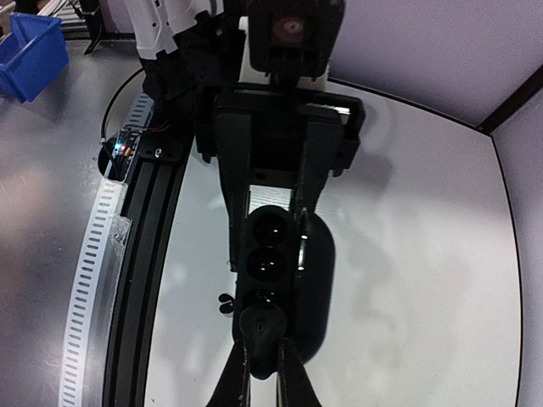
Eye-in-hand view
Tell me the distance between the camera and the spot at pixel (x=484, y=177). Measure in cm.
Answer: 53.9cm
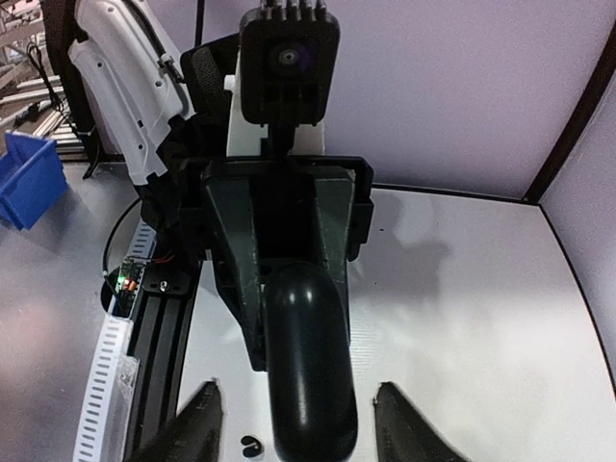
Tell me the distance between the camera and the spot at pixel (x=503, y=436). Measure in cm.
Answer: 32.6cm
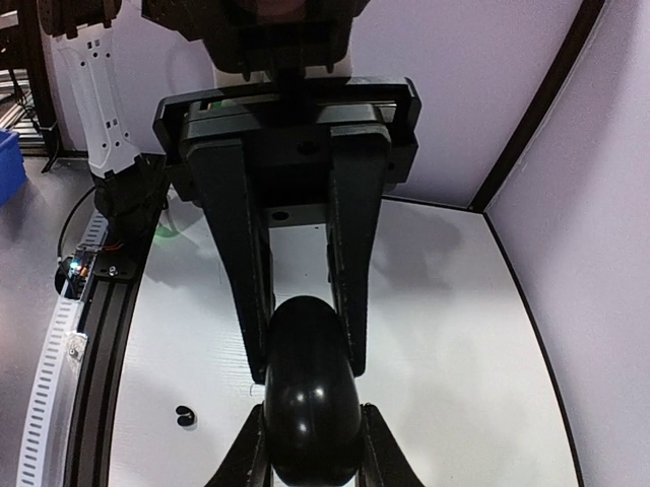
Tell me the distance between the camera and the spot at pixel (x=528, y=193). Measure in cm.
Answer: 67.1cm
